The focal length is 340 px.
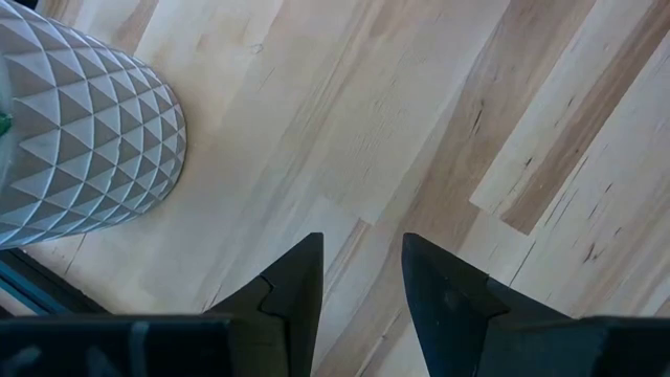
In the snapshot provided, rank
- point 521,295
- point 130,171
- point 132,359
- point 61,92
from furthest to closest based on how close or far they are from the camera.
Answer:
point 130,171 > point 61,92 > point 521,295 > point 132,359

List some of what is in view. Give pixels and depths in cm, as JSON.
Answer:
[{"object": "plant pot", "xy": [85, 136], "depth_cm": 16.3}]

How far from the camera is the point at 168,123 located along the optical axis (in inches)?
8.96

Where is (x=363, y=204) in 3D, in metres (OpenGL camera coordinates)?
(0.018, -0.009, -0.236)

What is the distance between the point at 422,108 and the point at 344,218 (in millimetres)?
91

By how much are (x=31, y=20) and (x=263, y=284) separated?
18.3 centimetres

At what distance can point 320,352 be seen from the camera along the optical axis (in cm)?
24.7

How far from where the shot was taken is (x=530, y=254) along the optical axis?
0.723 ft

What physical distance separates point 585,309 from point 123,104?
0.308 metres

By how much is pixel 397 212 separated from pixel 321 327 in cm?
10.0

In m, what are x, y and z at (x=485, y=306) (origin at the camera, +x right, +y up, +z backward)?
(0.027, -0.021, -0.062)

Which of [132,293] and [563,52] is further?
[132,293]

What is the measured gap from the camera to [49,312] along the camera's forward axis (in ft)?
0.880

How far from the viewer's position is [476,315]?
6.3 cm

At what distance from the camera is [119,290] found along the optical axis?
271mm

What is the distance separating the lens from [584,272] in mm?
215

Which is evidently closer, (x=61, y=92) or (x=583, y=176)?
(x=61, y=92)

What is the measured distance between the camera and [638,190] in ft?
0.682
